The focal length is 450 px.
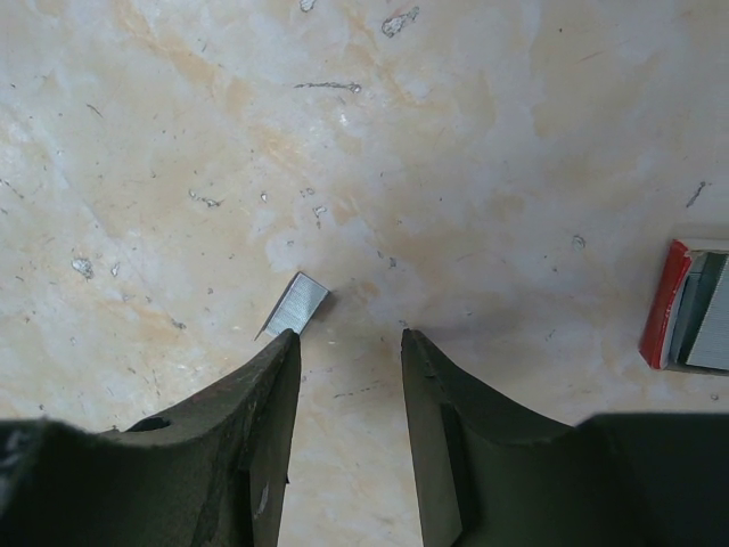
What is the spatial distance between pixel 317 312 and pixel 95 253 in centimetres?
8.9

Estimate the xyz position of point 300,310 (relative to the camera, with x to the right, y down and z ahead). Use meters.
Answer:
(-0.023, 0.012, 0.157)

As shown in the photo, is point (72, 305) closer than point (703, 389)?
No

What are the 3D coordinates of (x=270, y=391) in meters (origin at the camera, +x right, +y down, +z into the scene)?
(-0.020, 0.024, 0.095)

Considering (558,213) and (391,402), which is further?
(391,402)

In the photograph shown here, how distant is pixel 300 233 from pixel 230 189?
0.027 metres

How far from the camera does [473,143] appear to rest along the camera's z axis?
124 millimetres

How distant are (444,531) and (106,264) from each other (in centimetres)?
15.3

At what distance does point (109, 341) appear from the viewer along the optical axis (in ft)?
0.608

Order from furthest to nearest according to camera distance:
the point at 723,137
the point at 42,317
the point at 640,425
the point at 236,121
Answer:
the point at 42,317 > the point at 236,121 > the point at 723,137 > the point at 640,425

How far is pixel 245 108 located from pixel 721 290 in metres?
0.143

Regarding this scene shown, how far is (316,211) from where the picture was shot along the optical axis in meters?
0.143

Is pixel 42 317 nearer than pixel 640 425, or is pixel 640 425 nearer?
pixel 640 425

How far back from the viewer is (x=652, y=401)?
144 mm

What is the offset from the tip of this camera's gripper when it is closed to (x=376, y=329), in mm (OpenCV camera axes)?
(8, -2, 6)

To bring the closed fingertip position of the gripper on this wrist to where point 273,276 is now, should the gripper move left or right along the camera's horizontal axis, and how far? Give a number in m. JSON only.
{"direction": "left", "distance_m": 0.028}

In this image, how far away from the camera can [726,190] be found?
11.6 centimetres

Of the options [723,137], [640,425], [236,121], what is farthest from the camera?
[236,121]

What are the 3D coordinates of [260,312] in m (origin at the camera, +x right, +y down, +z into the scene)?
(-0.038, 0.013, 0.163)

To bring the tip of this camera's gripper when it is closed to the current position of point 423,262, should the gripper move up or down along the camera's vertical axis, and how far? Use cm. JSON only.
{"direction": "up", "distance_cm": 2.5}

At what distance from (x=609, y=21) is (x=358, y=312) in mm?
107

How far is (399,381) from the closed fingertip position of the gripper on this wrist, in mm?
27

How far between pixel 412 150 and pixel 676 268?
0.257ft

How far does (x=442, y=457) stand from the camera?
81mm

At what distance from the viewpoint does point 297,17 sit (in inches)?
4.77

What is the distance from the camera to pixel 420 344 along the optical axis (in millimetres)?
124

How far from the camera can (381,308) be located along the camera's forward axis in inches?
5.96
